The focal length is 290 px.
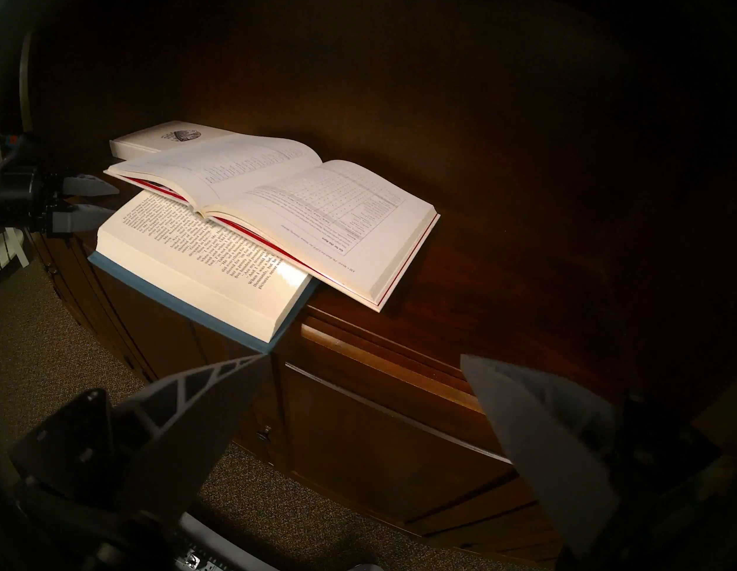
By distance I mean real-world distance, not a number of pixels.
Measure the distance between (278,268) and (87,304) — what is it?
715 millimetres

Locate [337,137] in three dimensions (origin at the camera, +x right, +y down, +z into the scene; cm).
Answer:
(-5.0, -23.8, 44.2)

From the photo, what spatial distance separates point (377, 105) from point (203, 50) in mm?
353

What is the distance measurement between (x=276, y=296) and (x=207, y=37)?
51.8cm

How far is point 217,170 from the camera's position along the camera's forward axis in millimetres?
308

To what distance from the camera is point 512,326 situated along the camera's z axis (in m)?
0.278

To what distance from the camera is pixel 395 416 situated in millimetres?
278

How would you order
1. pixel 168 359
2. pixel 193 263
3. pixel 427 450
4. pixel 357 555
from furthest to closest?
pixel 357 555 → pixel 168 359 → pixel 427 450 → pixel 193 263

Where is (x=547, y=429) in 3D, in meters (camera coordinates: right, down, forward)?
(0.045, 0.037, 0.066)

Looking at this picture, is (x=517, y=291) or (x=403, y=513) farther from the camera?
(x=403, y=513)

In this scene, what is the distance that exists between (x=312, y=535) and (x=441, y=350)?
2.560ft

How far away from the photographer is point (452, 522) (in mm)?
445

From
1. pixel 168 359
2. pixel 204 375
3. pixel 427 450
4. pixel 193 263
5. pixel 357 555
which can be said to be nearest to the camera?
pixel 204 375

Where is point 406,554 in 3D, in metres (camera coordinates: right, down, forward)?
(0.104, 0.730, 0.663)

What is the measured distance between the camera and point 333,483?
1.805 feet

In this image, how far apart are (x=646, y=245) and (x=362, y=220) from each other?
1.160 feet

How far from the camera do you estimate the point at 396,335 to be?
9.87 inches

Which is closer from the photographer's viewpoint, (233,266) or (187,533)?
(233,266)

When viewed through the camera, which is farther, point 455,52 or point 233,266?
point 455,52

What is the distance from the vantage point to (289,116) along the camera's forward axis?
1.475 feet

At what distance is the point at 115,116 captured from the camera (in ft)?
1.366

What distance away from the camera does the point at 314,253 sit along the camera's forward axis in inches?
9.68

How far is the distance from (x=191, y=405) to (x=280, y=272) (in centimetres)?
19.5
